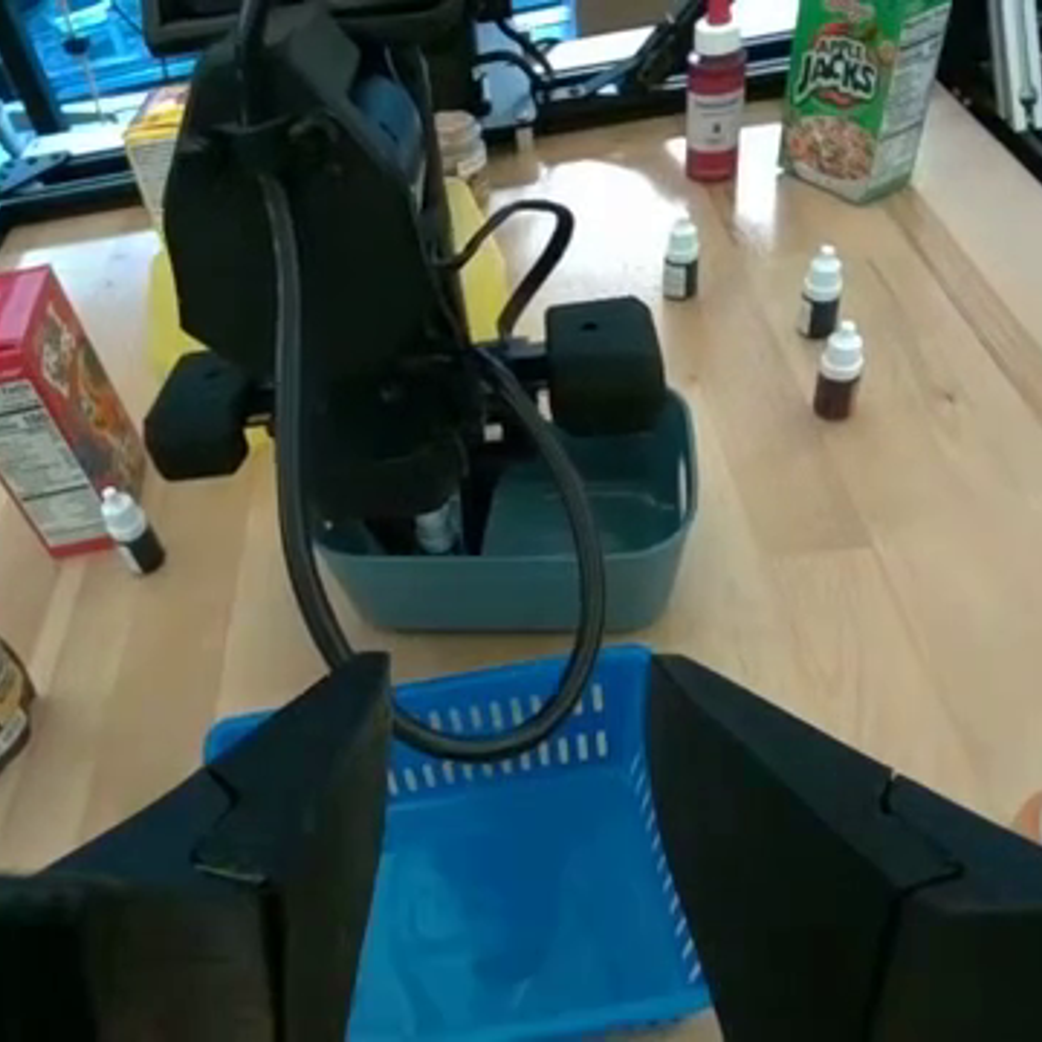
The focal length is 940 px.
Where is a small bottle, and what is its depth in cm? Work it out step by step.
Location: (125, 522)
Opposite edges: (109, 487), (152, 572)
Apparent size = √((152 - 109)² + (572 - 487)²) = 95 px
Actual size ≈ 4.7 cm
Distance from the camera = focal length · actual size / apparent size = 940 · 4.7 / 95 = 46.5 cm
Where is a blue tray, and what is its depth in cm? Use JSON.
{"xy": [525, 945], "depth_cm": 30.6}
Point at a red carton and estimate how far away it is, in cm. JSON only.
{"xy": [18, 377], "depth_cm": 39.5}
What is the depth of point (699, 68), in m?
0.578
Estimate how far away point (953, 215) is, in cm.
55.0
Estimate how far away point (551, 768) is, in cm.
34.2
